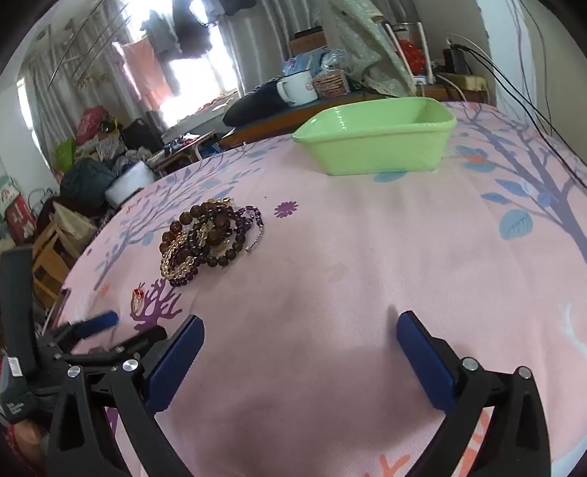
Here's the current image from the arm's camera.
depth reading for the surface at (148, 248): 29 centimetres
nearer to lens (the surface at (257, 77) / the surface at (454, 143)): The surface at (454, 143)
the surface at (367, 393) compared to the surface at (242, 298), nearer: The surface at (367, 393)
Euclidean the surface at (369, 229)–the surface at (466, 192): 10 centimetres
